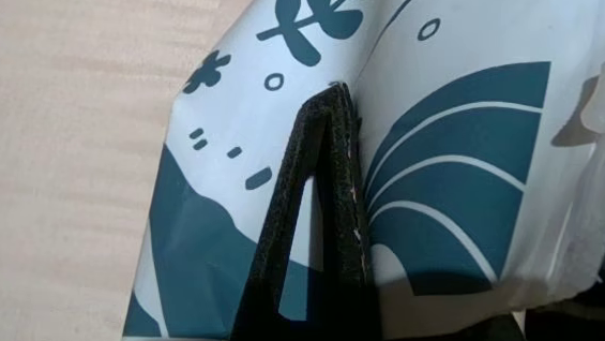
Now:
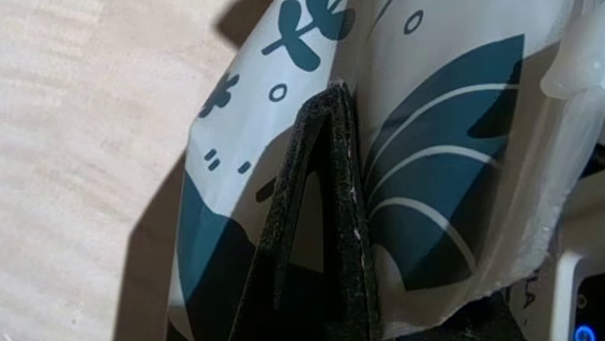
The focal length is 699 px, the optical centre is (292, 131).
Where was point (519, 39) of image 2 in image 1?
on the gripper
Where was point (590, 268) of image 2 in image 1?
out of view
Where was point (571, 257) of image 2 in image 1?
out of view
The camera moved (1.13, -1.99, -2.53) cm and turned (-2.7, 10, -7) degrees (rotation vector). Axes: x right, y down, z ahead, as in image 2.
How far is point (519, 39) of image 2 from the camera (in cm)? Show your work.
Same point in image 1: it moves with the camera, so can't triangulate
Depth by eye ≈ 9.0 cm
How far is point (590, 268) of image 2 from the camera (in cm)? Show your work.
Same point in image 1: out of view, so can't triangulate
Depth by eye ≈ 43.5 cm
